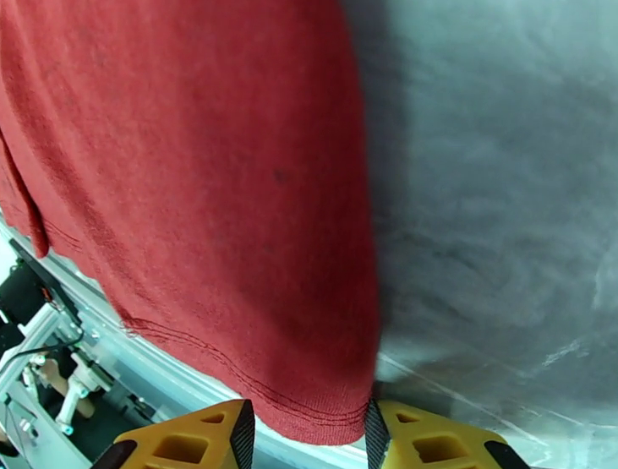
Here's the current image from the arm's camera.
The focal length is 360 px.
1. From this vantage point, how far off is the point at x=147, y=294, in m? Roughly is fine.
0.10 meters
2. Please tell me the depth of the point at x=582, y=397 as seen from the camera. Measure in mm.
53 millimeters
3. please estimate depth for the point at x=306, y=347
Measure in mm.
73 millimeters
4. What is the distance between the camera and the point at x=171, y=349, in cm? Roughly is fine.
12 centimeters
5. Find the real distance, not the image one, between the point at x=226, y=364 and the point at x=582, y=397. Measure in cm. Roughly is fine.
10 centimeters
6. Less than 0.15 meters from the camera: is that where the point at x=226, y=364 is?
Yes
